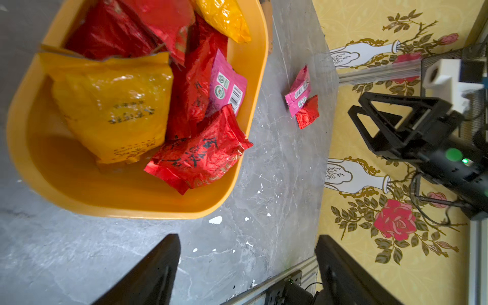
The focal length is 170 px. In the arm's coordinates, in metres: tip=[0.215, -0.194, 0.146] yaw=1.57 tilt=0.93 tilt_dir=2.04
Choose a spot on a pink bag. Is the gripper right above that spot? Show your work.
Pink bag: pixel (297, 96)
Where the gripper would land: (168, 201)
Gap right in the image ≈ 0.314 m
Gap up in the image ≈ 0.130 m
Image right, in the arm's axes = (cos(yaw), sin(yaw)) = (cos(1.57), sin(1.57)) = (0.001, 1.000)
Image up, in the arm's axes = (-sin(yaw), cos(yaw)) = (-1.000, 0.001)
Move = gap right · image right + gap up · image up = 0.314 · (0.001, 1.000) + 0.130 · (-1.000, 0.001) = (-0.130, 0.314) m
New position = tip + move = (0.215, -0.194) + (-0.130, 0.314) = (0.085, 0.120) m
Distance to move = √((-0.130)² + 0.314²) = 0.340 m
Lined up (within 0.02 m)? 0.340 ≥ 0.02, so no
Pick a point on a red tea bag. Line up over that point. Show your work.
Red tea bag: pixel (307, 115)
Where the gripper would land: (168, 201)
Gap right in the image ≈ 0.386 m
Gap up in the image ≈ 0.096 m
Image right, in the arm's axes = (cos(yaw), sin(yaw)) = (cos(1.57), sin(1.57)) = (0.001, 1.000)
Image up, in the arm's axes = (-sin(yaw), cos(yaw)) = (-1.000, 0.001)
Move = gap right · image right + gap up · image up = 0.386 · (0.001, 1.000) + 0.096 · (-1.000, 0.001) = (-0.096, 0.386) m
New position = tip + move = (0.215, -0.194) + (-0.096, 0.386) = (0.119, 0.192) m
Distance to move = √((-0.096)² + 0.386²) = 0.398 m
Lined up before moving (within 0.02 m)? 0.398 ≥ 0.02, so no
